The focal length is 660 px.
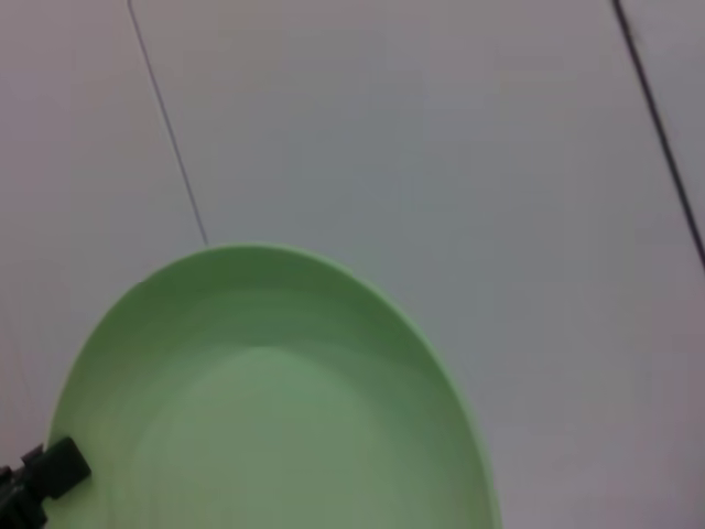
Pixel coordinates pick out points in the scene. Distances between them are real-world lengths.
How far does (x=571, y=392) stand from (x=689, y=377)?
0.074 meters

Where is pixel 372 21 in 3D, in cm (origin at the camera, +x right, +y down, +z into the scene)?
(0.9, -16.9, 46.3)

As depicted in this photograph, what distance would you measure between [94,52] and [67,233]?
176 mm

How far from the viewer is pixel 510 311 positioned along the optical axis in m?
0.458

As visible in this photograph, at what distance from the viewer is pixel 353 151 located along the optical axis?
1.629 feet

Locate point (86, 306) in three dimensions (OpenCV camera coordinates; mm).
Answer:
(-274, 41, 674)

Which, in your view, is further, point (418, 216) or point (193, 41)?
point (193, 41)

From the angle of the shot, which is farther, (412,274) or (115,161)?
(115,161)

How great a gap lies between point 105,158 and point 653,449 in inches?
20.61

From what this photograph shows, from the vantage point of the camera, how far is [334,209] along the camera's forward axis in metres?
0.517

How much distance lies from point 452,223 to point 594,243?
9.6 cm

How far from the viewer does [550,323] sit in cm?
44.6

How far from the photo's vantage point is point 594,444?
44.8 centimetres

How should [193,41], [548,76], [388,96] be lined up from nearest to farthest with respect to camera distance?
[548,76] < [388,96] < [193,41]

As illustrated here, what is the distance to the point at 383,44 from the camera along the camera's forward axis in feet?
1.519

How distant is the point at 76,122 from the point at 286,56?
0.254 meters

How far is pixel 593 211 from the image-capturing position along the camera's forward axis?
41.2 cm

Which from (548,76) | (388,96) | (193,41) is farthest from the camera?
(193,41)

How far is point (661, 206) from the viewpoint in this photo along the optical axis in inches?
15.21

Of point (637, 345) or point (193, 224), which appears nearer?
point (637, 345)

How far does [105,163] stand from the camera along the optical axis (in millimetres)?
637

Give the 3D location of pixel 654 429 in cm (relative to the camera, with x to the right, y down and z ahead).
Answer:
(18.6, 10.3, 42.4)

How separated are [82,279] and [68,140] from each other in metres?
0.136
